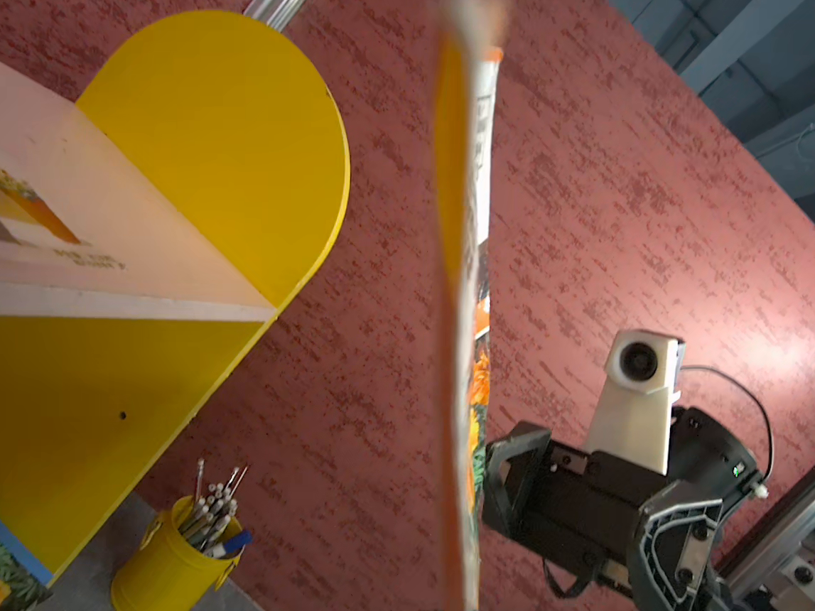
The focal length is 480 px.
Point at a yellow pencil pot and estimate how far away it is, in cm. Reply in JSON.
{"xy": [168, 576], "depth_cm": 53.1}
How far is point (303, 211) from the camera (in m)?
0.339
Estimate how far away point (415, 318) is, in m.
0.715
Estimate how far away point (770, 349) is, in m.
0.712
